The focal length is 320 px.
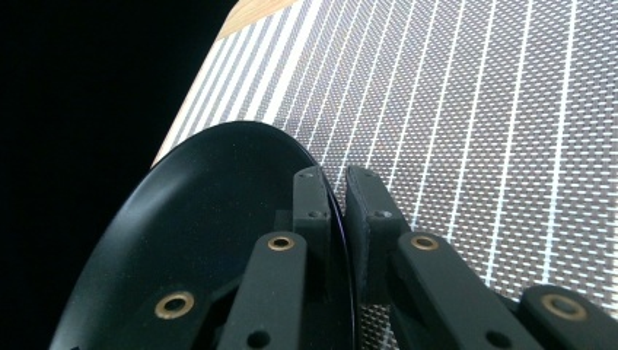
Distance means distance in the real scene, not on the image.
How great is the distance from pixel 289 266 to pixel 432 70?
109 millimetres

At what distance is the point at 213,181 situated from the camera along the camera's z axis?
19.6 cm

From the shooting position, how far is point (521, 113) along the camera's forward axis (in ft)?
0.334

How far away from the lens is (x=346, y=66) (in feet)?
0.559

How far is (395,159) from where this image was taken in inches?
4.92

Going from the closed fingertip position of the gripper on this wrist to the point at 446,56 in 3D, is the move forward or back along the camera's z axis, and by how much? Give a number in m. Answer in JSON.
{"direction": "forward", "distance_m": 0.018}

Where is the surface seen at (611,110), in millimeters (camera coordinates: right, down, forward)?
(84, -18, 87)

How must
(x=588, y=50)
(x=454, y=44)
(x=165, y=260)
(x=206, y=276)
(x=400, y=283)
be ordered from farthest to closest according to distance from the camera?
(x=165, y=260), (x=206, y=276), (x=454, y=44), (x=588, y=50), (x=400, y=283)

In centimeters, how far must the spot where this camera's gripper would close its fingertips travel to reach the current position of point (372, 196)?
2.8

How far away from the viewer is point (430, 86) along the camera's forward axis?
12.9 cm

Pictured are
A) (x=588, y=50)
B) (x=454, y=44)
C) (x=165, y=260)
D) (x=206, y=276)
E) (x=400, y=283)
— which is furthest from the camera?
(x=165, y=260)

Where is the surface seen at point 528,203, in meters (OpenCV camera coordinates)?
(0.063, 0.008, 0.090)

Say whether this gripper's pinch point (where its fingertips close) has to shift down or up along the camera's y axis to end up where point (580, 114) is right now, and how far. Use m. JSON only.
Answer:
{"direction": "up", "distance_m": 0.024}

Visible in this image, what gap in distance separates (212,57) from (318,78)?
0.178 m

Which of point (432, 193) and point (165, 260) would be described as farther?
point (165, 260)

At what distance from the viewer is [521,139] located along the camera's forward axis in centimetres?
9.8

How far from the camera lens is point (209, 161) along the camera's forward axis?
0.200m

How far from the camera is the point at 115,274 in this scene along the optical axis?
205mm

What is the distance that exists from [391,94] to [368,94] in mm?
13

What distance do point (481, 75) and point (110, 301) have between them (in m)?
0.236

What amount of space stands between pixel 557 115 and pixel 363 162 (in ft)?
0.218

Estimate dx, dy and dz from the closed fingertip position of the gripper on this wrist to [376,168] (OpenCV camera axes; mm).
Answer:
(19, -9, 17)

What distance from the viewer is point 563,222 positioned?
3.27 inches

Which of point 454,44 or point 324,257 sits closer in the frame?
point 324,257

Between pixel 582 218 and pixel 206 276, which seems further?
pixel 206 276

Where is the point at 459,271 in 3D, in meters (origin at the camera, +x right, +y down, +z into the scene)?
(0.029, 0.019, 0.061)

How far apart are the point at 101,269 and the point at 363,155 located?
18.8cm
